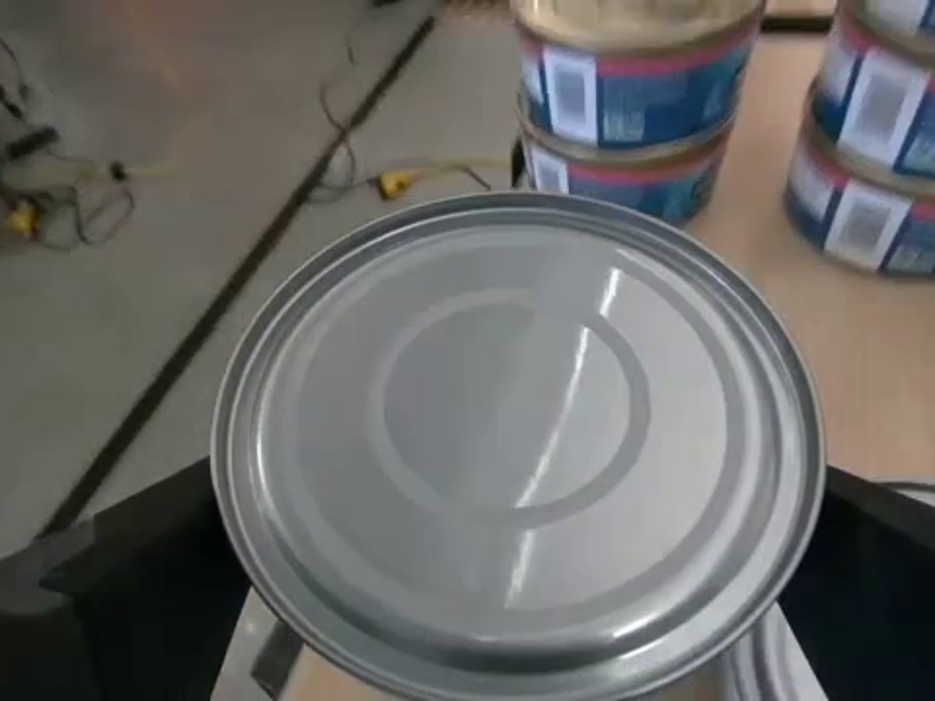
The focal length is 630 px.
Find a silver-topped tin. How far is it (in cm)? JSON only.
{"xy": [517, 413], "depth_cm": 9.2}
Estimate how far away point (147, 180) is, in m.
2.10
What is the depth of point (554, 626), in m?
0.07
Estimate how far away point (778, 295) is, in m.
0.23
